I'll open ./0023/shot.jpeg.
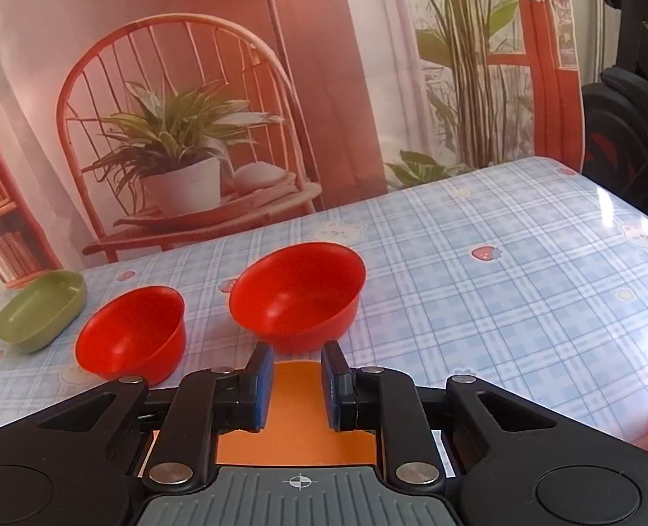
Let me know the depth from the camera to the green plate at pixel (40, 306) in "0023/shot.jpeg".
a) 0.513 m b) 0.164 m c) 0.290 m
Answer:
a
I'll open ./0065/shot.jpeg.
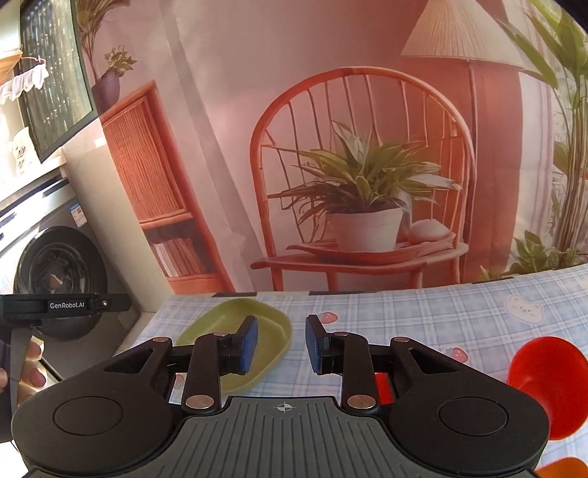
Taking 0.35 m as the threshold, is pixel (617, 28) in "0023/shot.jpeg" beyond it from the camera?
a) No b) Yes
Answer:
b
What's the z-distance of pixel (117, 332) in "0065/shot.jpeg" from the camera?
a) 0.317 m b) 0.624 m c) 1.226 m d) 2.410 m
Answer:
c
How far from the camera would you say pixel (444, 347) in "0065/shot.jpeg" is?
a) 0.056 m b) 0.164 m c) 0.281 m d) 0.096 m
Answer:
c
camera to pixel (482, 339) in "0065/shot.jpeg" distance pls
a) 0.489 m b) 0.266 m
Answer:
b
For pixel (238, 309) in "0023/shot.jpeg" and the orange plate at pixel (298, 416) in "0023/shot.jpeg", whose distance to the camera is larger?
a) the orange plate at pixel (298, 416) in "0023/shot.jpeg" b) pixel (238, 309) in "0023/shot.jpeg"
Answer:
b
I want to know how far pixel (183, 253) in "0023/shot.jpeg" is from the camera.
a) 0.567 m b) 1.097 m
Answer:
a
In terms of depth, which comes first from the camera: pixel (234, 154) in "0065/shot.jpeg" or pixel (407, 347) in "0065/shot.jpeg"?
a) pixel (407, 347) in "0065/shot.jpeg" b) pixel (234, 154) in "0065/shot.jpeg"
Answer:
a
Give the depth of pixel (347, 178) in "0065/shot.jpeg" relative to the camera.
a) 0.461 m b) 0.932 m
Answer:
a
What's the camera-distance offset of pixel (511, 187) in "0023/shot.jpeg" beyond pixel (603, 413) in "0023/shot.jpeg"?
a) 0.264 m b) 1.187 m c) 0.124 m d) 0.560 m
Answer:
a
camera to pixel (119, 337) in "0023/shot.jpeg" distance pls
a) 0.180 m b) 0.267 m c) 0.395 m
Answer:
c
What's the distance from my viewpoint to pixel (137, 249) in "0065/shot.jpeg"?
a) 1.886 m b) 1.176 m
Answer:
b
